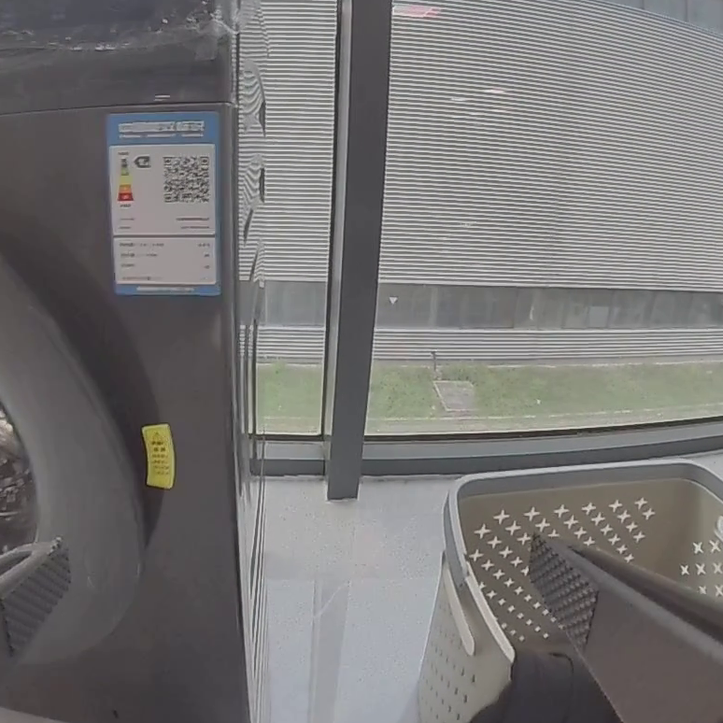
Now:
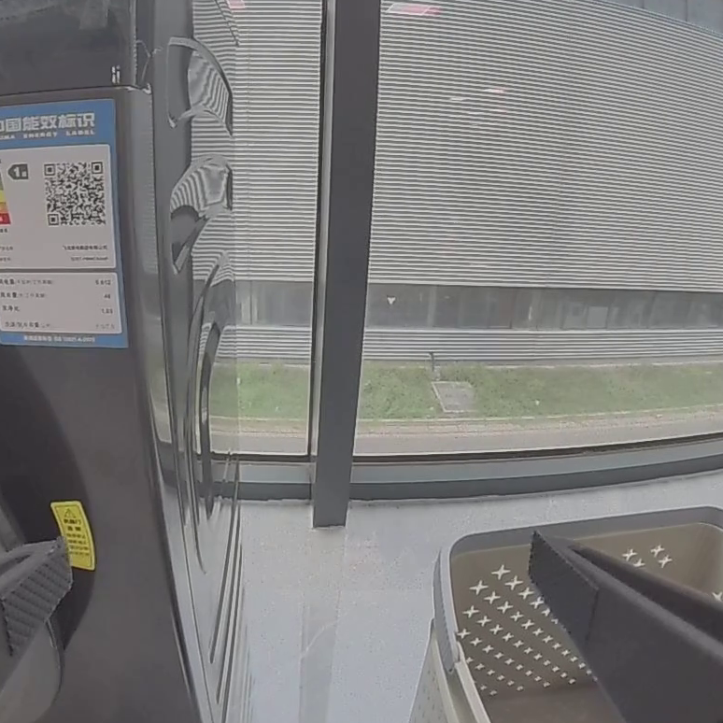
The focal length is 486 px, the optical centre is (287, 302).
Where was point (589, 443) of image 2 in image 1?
[584, 426]
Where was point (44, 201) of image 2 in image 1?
[162, 184]
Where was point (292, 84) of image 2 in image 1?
[306, 86]
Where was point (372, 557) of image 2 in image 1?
[381, 527]
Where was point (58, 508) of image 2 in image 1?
[148, 431]
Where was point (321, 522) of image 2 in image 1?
[335, 495]
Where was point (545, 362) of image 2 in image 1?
[541, 349]
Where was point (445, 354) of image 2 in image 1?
[448, 340]
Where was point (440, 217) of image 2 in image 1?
[443, 213]
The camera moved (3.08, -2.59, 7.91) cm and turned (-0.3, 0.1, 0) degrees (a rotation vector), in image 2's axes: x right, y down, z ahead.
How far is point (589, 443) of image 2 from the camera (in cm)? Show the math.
Match in image 1: (584, 426)
Lens distortion: too large to triangulate
Depth ≈ 102.6 cm
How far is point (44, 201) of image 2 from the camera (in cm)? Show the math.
Match in image 1: (162, 184)
Lens distortion: too large to triangulate
Depth ≈ 19.3 cm
